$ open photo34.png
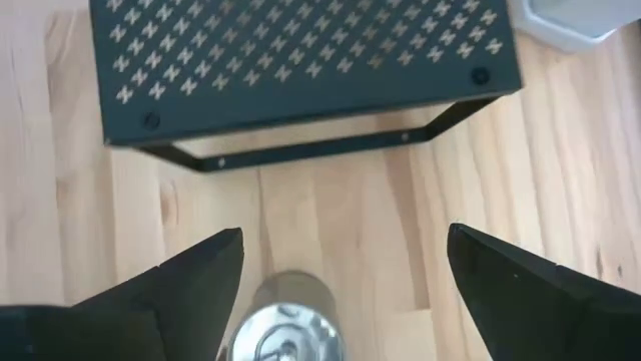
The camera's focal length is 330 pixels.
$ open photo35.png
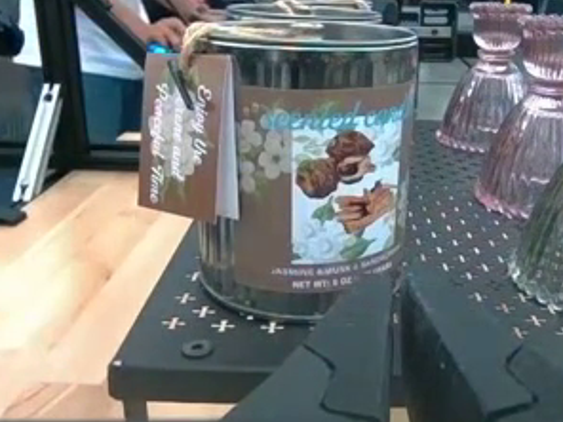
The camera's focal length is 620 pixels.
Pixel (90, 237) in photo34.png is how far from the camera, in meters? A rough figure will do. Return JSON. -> {"answer_m": 0.29}
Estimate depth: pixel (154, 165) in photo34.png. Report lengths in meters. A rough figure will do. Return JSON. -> {"answer_m": 0.30}
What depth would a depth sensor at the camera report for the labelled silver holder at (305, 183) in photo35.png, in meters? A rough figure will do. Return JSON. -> {"answer_m": 0.19}
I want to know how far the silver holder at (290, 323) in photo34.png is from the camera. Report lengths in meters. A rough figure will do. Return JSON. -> {"answer_m": 0.20}
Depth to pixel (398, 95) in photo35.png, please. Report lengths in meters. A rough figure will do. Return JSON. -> {"answer_m": 0.19}
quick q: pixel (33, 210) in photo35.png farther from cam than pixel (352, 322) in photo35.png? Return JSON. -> {"answer": true}
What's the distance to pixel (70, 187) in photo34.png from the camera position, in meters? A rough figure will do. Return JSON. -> {"answer_m": 0.29}
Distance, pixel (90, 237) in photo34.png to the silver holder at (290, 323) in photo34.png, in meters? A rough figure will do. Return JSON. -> {"answer_m": 0.21}
